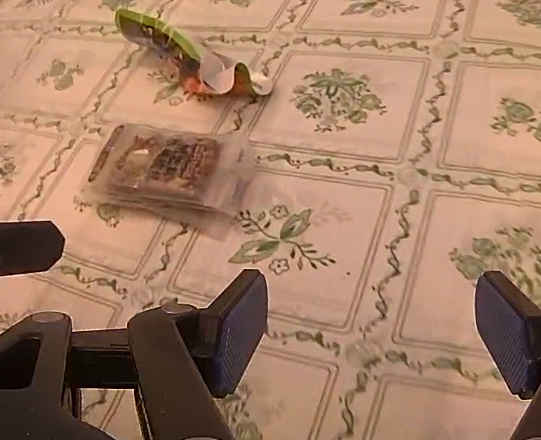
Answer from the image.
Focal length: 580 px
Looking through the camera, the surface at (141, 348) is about 9 centimetres away.
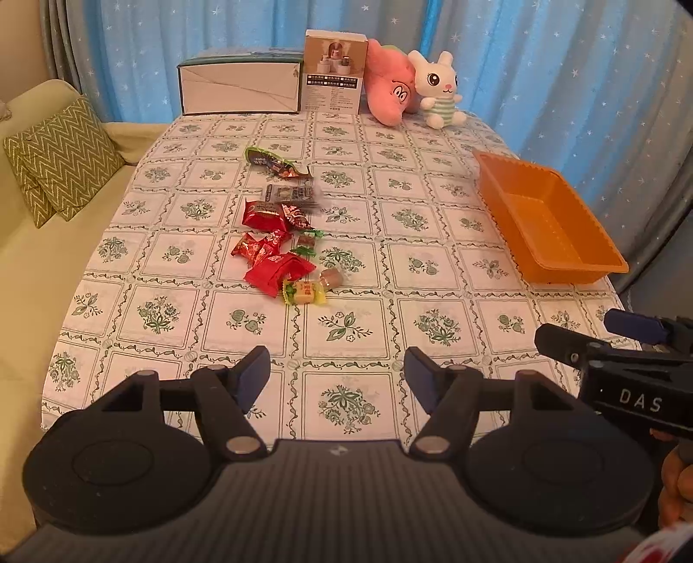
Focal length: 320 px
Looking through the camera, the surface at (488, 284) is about 38 centimetres away.
